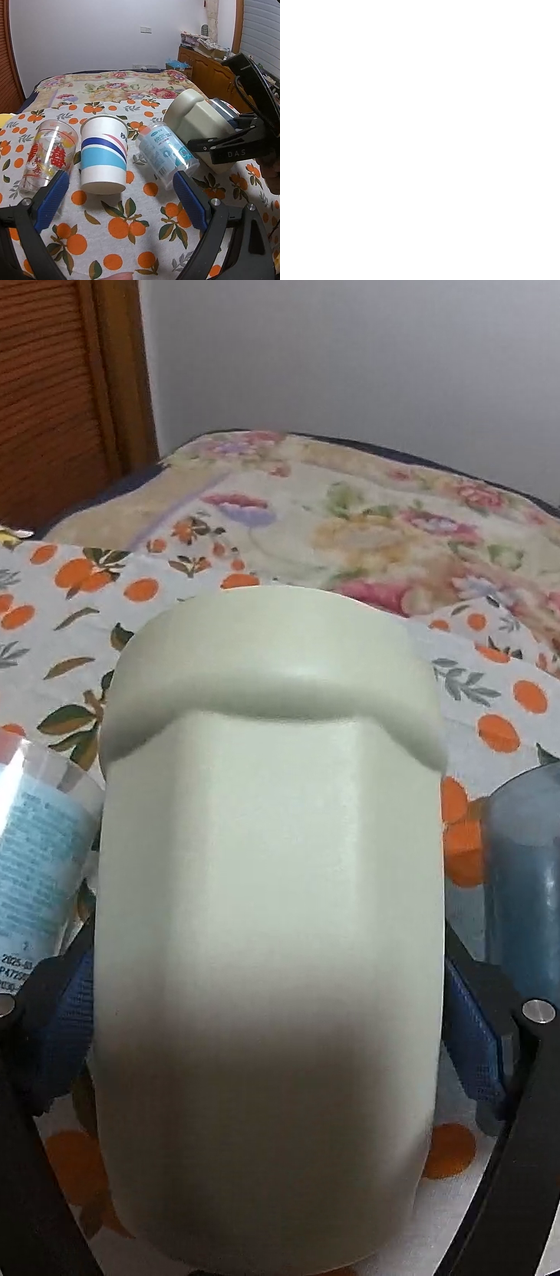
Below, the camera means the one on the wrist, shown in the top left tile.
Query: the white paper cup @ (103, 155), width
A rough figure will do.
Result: 5 centimetres.
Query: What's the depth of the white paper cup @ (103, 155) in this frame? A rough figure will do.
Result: 15 centimetres.
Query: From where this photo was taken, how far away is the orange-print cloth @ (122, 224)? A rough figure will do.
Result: 14 centimetres.
